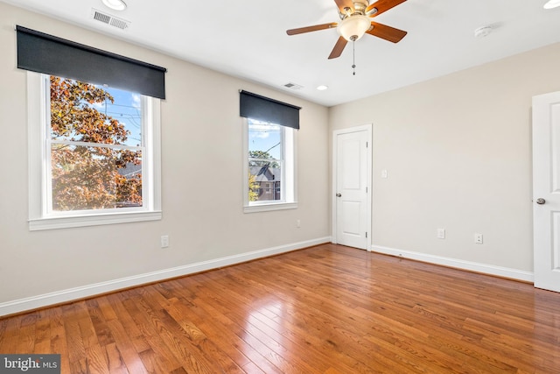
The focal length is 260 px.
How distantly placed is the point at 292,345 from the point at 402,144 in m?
3.33

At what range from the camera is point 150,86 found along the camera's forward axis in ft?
9.39

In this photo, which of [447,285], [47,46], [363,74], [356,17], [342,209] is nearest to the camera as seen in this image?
[356,17]

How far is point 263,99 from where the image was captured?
12.9ft

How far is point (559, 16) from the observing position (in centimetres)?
229

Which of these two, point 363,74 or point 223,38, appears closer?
point 223,38

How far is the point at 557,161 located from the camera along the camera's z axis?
2.69 m

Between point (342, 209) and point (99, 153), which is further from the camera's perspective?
point (342, 209)

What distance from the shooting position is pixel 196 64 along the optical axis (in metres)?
3.23

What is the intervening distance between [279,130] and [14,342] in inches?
148

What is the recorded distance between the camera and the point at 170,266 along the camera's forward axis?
305 centimetres

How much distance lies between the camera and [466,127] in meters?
3.36

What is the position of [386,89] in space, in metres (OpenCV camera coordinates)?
(1.67, -1.53, 4.07)

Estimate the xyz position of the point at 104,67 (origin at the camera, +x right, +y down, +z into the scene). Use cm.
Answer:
(-175, -119, 257)

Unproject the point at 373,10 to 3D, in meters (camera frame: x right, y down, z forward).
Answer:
(0.68, -1.29, 1.89)

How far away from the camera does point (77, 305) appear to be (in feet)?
7.81

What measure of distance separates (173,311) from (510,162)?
3976 millimetres

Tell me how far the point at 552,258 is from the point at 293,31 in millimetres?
3448

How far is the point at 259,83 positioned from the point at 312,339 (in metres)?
3.37

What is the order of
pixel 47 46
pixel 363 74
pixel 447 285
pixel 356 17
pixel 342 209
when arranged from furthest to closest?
1. pixel 342 209
2. pixel 363 74
3. pixel 447 285
4. pixel 47 46
5. pixel 356 17

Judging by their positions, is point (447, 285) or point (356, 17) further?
point (447, 285)

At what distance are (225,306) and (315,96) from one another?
3534 mm

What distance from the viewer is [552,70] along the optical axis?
2785 millimetres
